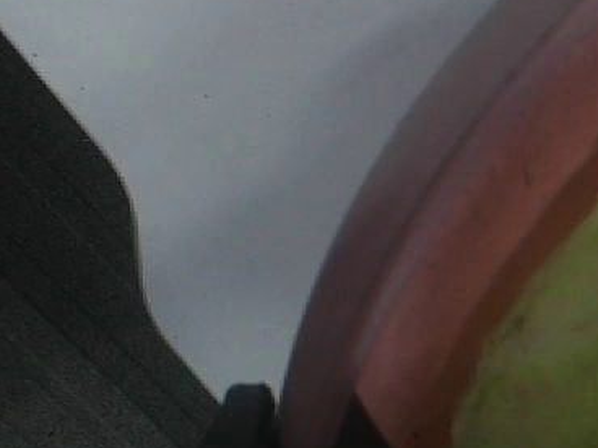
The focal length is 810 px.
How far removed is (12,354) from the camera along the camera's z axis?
111.1cm

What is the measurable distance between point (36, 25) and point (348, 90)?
0.330 feet

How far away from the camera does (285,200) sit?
0.28m

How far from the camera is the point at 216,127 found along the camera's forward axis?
265 millimetres

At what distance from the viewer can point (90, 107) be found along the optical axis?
25.2cm

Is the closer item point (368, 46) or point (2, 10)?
point (2, 10)

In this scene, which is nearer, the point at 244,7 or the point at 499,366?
the point at 499,366

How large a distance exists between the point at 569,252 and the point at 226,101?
16.5cm

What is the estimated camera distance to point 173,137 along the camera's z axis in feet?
0.86

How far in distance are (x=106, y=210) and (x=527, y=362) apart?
1014mm

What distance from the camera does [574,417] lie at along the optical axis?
0.12 m

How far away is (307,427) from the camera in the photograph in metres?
0.10

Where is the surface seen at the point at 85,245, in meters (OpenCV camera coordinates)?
(-0.290, 0.030, 1.097)

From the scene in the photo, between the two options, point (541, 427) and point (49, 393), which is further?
point (49, 393)

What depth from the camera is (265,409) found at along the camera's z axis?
4.13 inches

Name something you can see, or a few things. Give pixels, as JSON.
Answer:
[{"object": "round pink plate", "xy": [447, 280]}]

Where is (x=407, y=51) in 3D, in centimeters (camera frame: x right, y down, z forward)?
(3.6, -5.8, 27.5)

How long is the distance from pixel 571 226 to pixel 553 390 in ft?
0.08
